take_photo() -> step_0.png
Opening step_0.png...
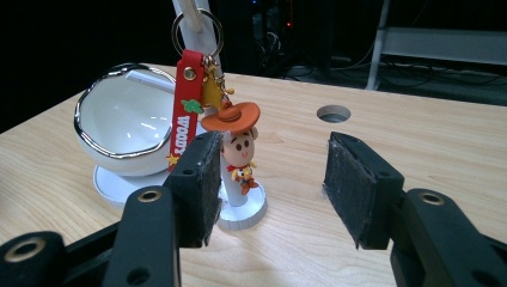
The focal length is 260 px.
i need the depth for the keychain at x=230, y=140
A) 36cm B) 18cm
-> B
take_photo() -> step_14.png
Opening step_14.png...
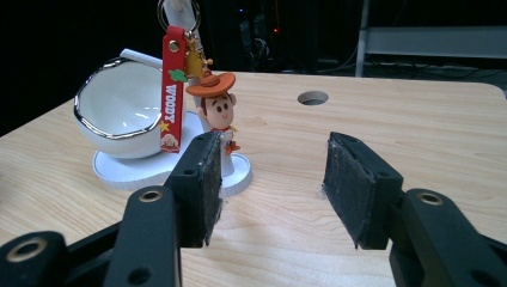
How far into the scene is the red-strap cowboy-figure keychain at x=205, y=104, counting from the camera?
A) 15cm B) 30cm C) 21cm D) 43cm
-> C
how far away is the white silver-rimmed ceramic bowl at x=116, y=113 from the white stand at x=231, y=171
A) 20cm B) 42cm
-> A
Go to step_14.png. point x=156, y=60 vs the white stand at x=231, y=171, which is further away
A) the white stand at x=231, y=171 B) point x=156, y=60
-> A
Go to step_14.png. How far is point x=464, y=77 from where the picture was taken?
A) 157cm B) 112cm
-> A
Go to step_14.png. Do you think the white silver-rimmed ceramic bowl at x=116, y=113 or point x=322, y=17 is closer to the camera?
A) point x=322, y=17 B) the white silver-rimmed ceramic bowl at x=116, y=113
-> B
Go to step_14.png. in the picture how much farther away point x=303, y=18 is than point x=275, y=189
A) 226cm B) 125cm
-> B
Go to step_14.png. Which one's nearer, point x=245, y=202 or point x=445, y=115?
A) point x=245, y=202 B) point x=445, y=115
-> A
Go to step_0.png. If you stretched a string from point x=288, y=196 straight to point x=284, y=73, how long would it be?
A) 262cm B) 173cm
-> B
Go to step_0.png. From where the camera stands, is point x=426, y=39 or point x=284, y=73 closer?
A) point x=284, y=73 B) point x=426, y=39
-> B
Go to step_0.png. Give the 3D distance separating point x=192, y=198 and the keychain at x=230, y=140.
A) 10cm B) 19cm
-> A
